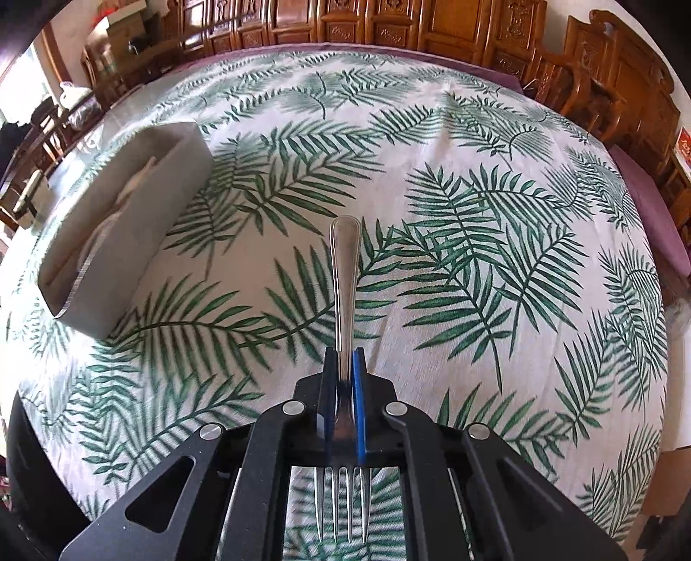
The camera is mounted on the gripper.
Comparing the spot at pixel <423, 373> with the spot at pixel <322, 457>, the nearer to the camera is the spot at pixel <322, 457>.
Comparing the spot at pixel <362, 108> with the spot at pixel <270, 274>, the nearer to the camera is the spot at pixel <270, 274>.
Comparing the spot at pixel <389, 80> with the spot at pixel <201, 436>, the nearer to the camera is the spot at pixel <201, 436>.
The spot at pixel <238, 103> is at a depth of 0.286 m.
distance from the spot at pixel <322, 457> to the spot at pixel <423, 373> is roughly 0.089 m
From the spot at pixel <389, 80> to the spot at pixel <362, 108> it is 0.118 m.
